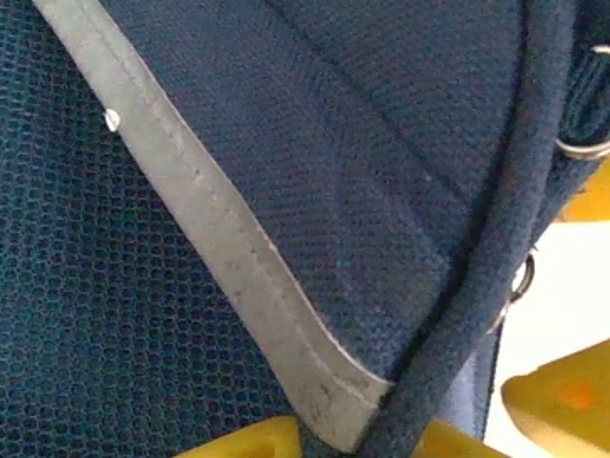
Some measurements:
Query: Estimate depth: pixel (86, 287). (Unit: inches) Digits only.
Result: 5.0
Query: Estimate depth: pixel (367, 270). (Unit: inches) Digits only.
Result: 3.2
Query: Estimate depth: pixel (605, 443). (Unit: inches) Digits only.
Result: 3.3
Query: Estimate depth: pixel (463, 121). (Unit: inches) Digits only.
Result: 3.2
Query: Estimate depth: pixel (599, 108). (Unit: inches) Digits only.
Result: 3.1
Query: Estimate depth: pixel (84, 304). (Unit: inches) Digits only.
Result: 5.0
